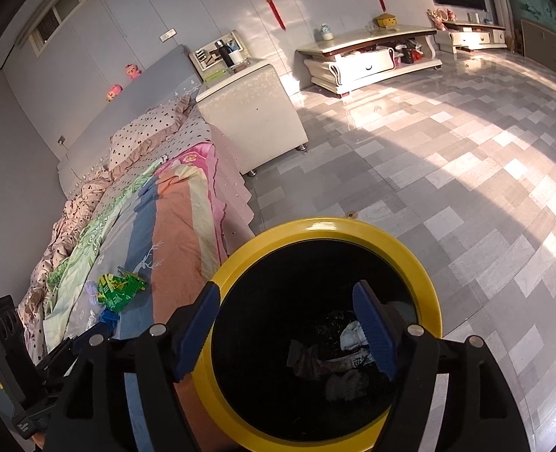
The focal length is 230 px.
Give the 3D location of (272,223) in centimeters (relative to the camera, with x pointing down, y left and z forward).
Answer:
(-1.1, 2.7, 109.3)

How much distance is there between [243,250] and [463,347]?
0.266 metres

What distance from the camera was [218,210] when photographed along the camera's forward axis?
0.530 metres

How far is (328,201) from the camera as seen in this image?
3.376 feet

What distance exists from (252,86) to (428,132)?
100.7 cm

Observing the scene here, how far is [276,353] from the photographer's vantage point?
357 mm

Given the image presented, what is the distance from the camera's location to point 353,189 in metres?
1.006

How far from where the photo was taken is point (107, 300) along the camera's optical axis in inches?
14.00

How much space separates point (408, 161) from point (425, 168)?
9.5 centimetres

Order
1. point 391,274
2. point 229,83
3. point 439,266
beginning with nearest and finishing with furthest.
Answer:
point 391,274
point 439,266
point 229,83

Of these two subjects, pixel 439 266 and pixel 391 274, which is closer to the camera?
pixel 391 274

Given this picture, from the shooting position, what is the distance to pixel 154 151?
54.54 inches

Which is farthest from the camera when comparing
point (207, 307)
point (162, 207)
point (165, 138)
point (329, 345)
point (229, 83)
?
point (165, 138)

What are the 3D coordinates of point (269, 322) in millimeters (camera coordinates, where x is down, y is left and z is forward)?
(155, 14, 346)

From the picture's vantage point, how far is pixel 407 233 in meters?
0.763

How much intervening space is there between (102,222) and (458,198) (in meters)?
1.541

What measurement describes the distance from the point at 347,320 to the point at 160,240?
412 mm

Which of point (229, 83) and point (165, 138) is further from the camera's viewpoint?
point (165, 138)

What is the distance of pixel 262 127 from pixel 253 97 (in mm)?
184

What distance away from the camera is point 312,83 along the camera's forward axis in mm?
2077

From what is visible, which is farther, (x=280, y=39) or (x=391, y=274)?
(x=280, y=39)

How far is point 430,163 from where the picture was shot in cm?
89.5

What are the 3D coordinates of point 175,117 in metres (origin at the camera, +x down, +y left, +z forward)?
(-0.757, 0.726, 1.367)
